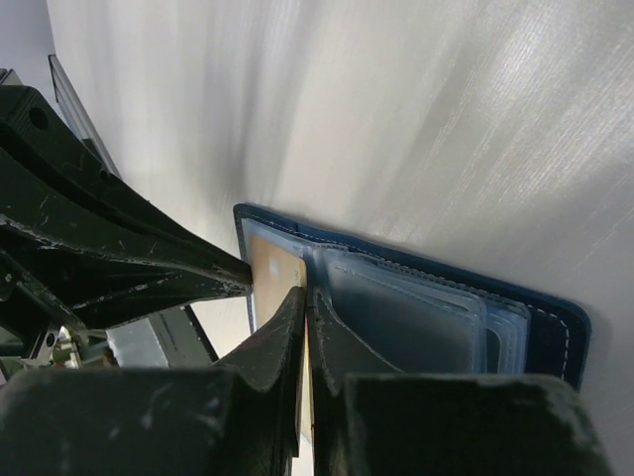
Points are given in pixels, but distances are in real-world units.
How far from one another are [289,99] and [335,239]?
0.06 metres

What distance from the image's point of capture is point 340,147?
0.426ft

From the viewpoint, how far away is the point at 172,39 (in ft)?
0.71

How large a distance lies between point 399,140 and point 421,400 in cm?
8.9

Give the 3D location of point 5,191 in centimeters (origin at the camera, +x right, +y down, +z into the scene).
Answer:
(-9.8, -1.5, 12.0)

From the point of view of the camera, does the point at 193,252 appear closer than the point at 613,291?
No

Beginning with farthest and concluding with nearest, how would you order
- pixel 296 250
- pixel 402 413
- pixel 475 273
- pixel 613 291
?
pixel 296 250, pixel 475 273, pixel 613 291, pixel 402 413

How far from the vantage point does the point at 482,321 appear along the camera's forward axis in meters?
0.10

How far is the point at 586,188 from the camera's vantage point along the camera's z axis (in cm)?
7.6

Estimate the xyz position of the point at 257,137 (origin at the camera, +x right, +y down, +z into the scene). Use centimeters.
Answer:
(-2.6, -4.6, 17.1)

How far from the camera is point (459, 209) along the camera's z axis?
3.94 inches

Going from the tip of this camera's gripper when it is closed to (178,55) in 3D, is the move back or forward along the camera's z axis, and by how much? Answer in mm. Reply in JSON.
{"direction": "forward", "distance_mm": 65}

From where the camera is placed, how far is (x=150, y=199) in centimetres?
33.5

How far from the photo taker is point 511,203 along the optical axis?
0.292 ft

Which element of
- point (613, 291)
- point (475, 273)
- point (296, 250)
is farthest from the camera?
point (296, 250)

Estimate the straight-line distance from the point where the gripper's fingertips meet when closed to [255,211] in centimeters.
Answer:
5.6

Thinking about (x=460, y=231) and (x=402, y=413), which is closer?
(x=402, y=413)

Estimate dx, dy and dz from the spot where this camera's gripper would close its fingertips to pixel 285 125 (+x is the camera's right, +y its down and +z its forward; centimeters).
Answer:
(-0.8, -6.5, 0.2)

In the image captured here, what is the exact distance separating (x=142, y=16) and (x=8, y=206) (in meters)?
0.18

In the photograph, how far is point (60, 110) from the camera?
0.61 m

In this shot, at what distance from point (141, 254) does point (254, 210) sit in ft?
0.18

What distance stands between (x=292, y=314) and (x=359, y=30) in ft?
0.28

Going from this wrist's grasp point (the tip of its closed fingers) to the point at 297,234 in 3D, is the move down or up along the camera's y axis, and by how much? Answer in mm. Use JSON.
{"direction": "up", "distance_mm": 23}

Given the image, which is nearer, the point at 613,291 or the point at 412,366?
the point at 613,291

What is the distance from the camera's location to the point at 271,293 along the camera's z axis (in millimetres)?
183

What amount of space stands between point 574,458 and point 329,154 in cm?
11.7

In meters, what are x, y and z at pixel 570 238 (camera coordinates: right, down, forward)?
(0.053, -0.001, 0.081)
